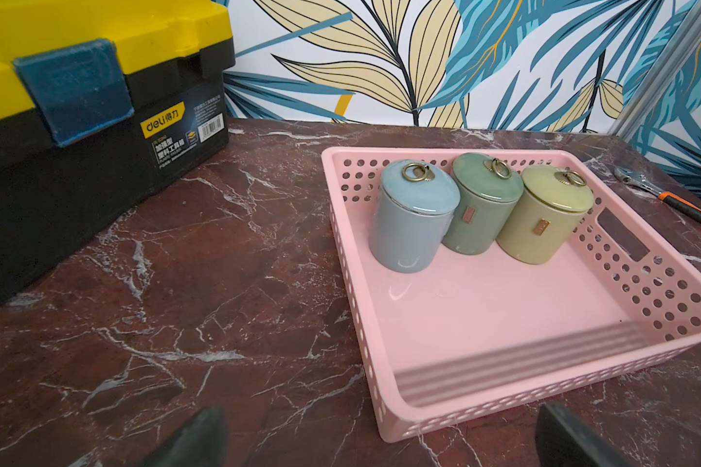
Were the photo reflected across its horizontal midline, where would the pink basket located at (486, 333) end up, right or left?
(A) left
(B) right
B
Suppose the lens faces north horizontally: is the olive canister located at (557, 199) more to the west or east of the image centre?
(A) west
(B) east
B
Suppose the image is mirrored so that its top and bottom trade places. Is the olive canister then on the right or left side?
(A) left
(B) right
B
